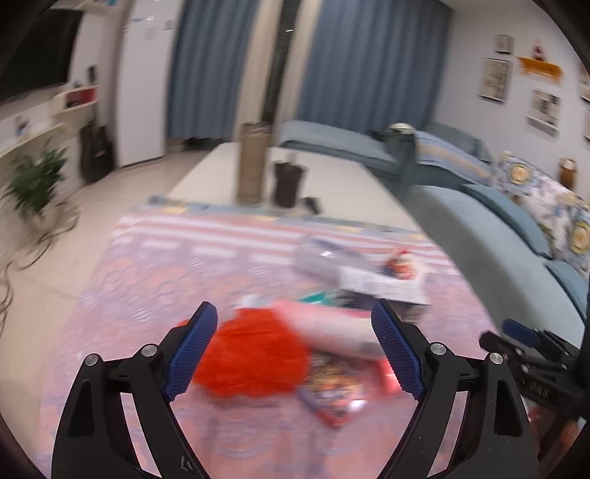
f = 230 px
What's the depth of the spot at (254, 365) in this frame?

around 6.6 in

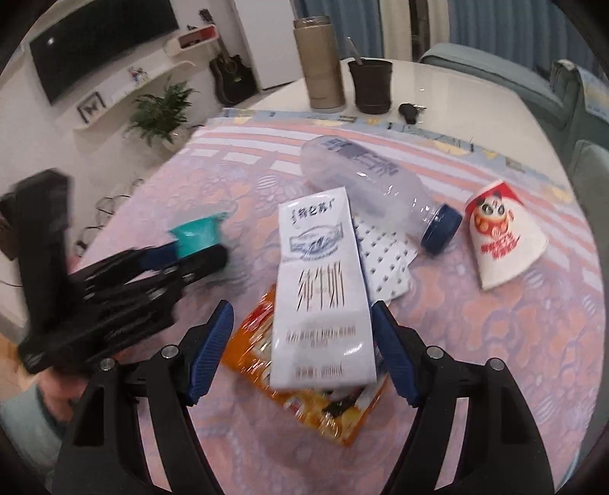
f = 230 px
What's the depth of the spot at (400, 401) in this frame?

around 4.6 in

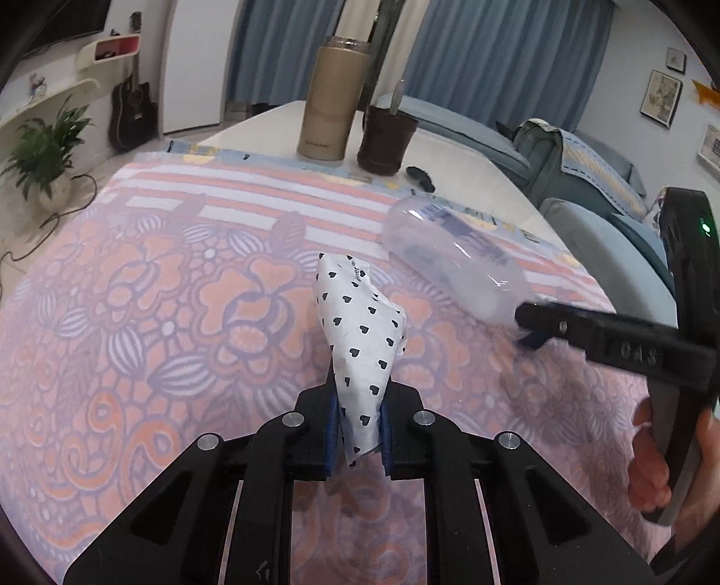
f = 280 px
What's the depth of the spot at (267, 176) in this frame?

around 10.8 in

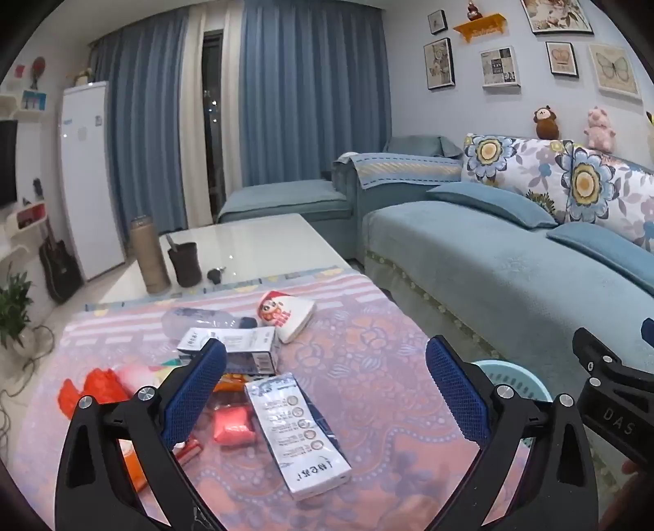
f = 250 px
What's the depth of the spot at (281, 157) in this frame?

around 82.4 in

